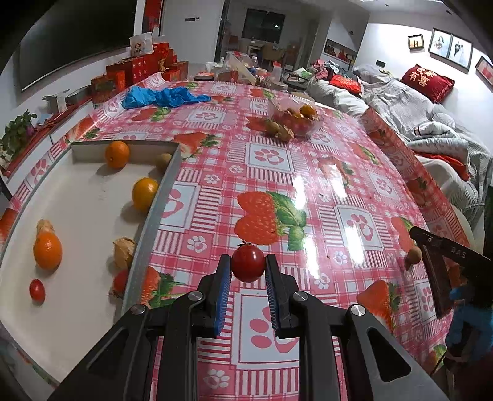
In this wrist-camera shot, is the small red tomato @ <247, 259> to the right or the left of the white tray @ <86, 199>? right
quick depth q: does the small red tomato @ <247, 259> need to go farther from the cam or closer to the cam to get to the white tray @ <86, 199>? farther
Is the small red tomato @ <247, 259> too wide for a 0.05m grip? no
